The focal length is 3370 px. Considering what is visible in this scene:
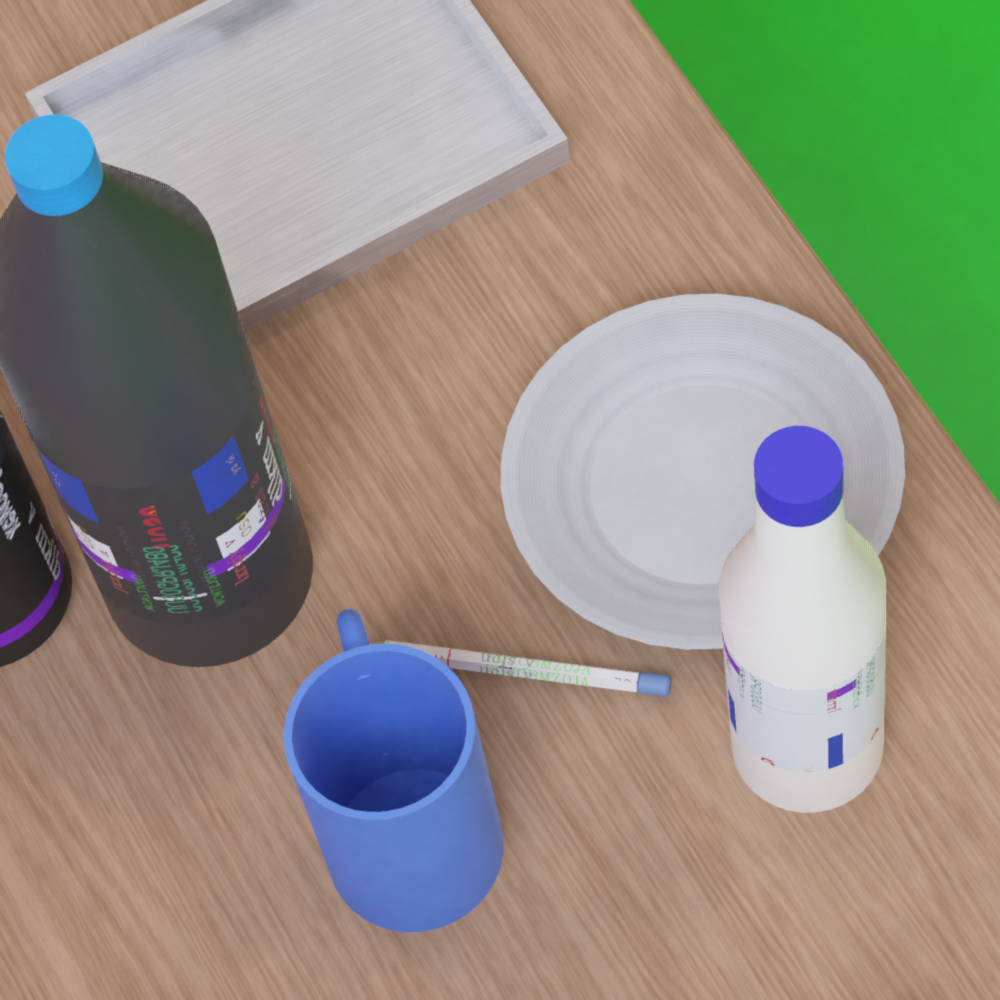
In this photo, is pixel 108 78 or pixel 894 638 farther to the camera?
pixel 108 78

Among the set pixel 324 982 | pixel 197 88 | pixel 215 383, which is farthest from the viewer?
pixel 197 88

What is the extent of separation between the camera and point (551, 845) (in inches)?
52.11

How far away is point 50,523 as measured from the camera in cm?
135.9

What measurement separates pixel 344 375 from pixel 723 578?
0.277 meters

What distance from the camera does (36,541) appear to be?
1334 millimetres

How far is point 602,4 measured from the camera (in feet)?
4.956

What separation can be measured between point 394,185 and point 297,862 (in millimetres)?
316

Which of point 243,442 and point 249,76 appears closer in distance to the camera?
point 243,442

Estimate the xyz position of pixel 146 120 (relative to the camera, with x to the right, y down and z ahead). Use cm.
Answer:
(-15.7, -16.9, 150.0)

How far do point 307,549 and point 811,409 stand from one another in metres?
0.216

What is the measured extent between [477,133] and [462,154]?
0.041ft

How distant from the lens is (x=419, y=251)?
1.458m

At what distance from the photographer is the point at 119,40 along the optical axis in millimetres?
1526

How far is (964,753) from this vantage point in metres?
1.325

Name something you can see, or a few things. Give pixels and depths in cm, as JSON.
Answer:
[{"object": "pencil", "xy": [547, 670], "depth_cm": 135.0}]

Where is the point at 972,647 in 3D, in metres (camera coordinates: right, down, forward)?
(0.189, 0.059, 1.346)

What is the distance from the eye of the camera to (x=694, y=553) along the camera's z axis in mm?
1373
